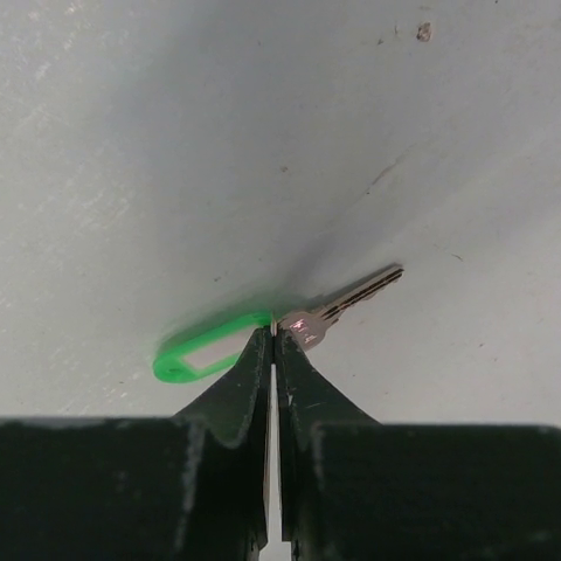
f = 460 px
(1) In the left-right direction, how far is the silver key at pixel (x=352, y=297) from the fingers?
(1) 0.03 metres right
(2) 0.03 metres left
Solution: 1
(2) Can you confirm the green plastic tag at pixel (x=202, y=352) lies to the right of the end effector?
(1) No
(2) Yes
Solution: 1
